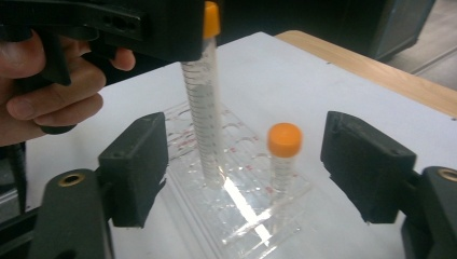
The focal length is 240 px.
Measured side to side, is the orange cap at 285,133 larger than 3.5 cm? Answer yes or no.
no
